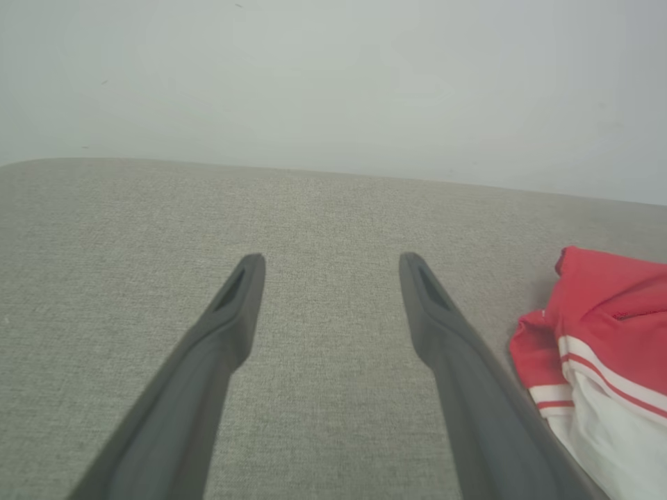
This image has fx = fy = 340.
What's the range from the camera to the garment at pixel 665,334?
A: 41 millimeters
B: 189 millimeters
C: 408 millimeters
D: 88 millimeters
B
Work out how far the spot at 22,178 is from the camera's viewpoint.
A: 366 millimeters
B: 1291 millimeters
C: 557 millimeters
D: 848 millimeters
A
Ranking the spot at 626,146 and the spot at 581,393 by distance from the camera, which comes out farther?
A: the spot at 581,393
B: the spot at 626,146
B
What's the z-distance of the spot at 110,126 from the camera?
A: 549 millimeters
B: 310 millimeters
A
